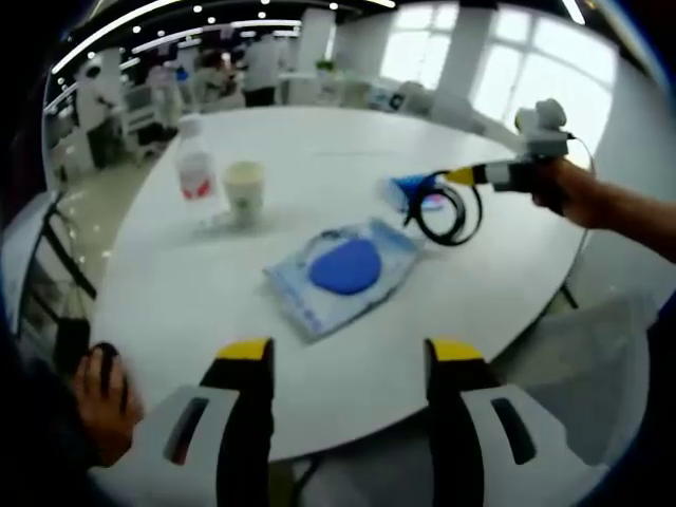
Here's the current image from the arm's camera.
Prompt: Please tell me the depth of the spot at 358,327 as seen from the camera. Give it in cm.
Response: It's about 24.0cm away.

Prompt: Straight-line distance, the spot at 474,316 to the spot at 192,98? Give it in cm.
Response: Estimated: 260.8cm.

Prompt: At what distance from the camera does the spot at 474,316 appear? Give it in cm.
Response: About 27.1cm from the camera.

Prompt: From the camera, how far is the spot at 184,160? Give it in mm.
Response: That's 209mm.

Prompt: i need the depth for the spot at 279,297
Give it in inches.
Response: 9.8in.

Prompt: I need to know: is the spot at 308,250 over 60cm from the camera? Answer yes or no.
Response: no

